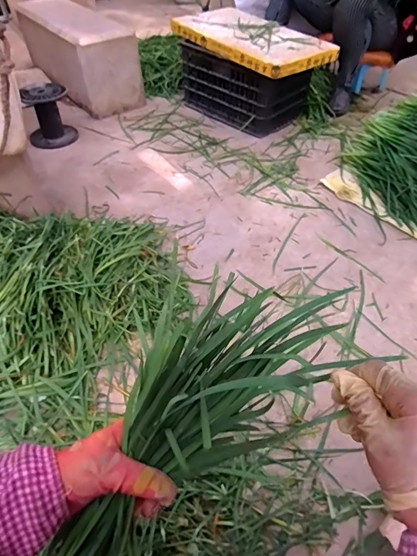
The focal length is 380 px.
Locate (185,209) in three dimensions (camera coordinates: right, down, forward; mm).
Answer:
(-72, -212, 1167)

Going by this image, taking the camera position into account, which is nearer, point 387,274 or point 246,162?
point 387,274

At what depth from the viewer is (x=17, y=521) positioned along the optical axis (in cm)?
29.8

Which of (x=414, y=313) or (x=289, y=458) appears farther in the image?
(x=414, y=313)

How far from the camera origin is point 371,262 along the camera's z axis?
3.293 ft

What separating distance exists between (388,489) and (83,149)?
140.6 centimetres

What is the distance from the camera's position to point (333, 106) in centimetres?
149.3

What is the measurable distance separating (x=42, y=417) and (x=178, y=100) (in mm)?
1352

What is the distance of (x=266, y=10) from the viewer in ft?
5.250

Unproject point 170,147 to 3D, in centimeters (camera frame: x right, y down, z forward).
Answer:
(-14.0, -47.8, 139.0)

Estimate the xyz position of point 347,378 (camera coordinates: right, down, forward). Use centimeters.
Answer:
(10.3, 7.4, 28.1)

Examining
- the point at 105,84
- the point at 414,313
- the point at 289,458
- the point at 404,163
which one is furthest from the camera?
the point at 105,84

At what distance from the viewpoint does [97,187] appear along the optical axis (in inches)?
48.90

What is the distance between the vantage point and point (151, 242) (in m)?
1.049

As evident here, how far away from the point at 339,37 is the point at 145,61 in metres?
0.795

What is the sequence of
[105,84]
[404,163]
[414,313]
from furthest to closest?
1. [105,84]
2. [404,163]
3. [414,313]

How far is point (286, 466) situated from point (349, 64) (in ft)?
4.589

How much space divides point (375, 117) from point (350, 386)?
1.268 m

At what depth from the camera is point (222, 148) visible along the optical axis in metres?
1.385

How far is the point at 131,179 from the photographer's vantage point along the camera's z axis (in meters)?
1.277

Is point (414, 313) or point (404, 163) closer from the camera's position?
point (414, 313)

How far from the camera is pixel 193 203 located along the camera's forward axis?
3.893ft

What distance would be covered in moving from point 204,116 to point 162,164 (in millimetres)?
351
